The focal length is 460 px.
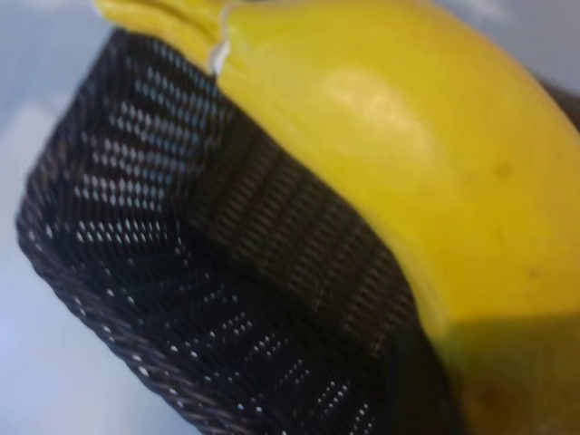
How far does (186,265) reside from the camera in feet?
0.914

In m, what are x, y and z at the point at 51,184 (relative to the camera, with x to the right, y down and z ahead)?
(-0.129, -0.012, 0.249)

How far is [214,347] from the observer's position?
0.224 meters

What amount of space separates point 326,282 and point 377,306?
30mm

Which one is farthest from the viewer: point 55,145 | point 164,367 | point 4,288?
point 4,288

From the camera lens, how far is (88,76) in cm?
25.3

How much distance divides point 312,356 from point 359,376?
0.085 feet

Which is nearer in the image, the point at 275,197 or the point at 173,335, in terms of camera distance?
the point at 173,335

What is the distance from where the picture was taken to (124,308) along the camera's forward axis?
22.3 centimetres

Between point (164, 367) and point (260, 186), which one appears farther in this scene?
point (260, 186)

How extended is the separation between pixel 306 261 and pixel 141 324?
3.69 inches

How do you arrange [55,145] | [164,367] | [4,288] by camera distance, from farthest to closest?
[4,288], [55,145], [164,367]

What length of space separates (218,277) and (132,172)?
0.080m

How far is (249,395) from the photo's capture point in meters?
0.204

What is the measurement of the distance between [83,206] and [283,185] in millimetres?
112

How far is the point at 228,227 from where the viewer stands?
28.5 centimetres

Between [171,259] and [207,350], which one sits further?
[171,259]

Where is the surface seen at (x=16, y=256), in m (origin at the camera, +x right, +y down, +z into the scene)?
(-0.205, 0.037, 0.349)

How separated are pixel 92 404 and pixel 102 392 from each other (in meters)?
0.010

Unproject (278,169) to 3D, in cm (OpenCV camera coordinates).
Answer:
(-0.9, -2.3, 28.0)

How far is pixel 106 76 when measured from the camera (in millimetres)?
253

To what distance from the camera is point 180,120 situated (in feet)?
0.923

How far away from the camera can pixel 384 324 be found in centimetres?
24.1
